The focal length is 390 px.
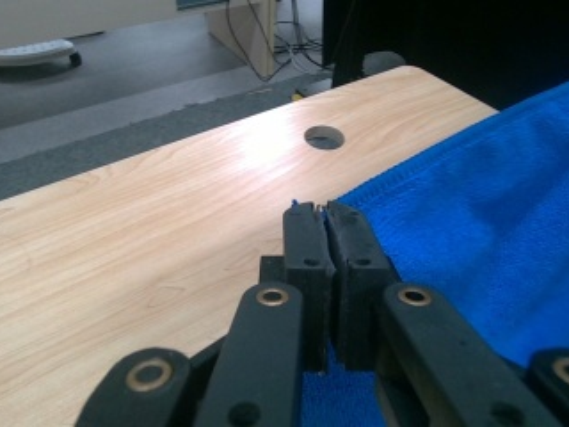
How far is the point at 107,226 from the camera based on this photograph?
36.0 centimetres

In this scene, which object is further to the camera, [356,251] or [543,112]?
[543,112]

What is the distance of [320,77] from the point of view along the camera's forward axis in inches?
68.25

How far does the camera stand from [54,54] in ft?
5.235

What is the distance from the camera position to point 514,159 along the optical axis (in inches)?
7.04

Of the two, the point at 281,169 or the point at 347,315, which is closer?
the point at 347,315

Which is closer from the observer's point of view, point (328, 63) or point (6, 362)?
point (6, 362)

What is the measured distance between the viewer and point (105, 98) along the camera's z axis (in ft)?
5.031

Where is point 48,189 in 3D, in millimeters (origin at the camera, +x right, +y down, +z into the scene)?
(-239, -24, 387)

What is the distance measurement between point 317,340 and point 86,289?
29.0 cm

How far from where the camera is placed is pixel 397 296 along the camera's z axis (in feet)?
0.232

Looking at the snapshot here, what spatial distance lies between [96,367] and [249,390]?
10.66 inches

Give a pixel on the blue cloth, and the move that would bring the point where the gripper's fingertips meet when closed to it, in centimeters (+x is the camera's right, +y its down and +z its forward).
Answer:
(528, 221), offset (10.6, -0.4, 6.8)

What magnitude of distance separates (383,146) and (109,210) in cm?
31.4

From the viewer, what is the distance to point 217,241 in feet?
1.165

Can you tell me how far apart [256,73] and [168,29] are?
63.9 centimetres

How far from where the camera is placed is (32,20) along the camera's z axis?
1.137 metres

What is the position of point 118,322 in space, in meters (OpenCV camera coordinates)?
(-0.129, 0.084, 0.296)
